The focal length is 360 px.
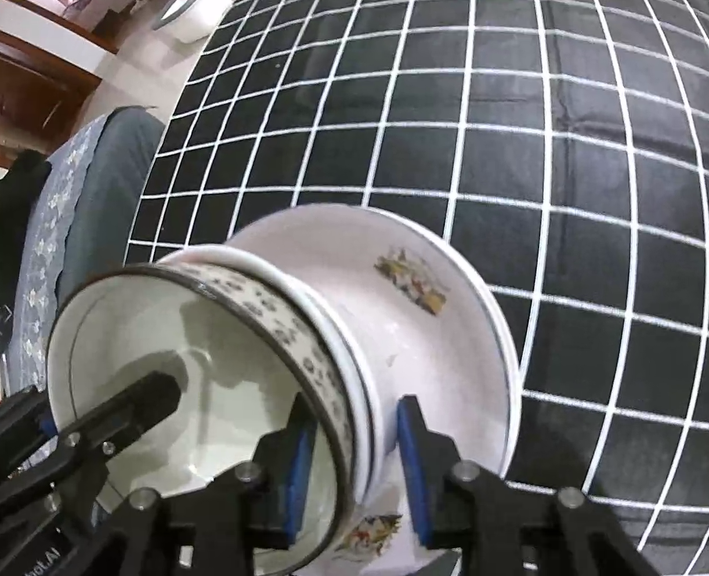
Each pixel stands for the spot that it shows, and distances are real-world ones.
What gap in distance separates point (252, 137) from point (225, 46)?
155 millimetres

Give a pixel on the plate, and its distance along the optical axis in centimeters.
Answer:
(449, 325), 12.1 centimeters

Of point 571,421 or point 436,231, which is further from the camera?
point 436,231

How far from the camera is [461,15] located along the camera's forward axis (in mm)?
178

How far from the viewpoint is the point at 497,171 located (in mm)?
155

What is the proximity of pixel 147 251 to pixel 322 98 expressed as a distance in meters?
0.183

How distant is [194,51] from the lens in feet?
3.730

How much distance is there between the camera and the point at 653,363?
0.110 meters

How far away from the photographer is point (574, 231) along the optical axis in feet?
0.444

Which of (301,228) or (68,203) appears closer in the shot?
(301,228)

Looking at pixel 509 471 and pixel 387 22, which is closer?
pixel 509 471

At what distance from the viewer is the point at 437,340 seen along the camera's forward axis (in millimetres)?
125

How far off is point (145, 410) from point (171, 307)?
0.039 metres

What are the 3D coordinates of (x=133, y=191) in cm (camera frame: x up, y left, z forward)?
(16.3, 35.9, 48.2)

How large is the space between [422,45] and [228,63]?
186mm

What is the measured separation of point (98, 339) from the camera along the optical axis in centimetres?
10.6

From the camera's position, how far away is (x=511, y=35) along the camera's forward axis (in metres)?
0.161

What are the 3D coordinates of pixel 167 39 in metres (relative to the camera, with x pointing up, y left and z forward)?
(1.333, 0.974, 1.332)
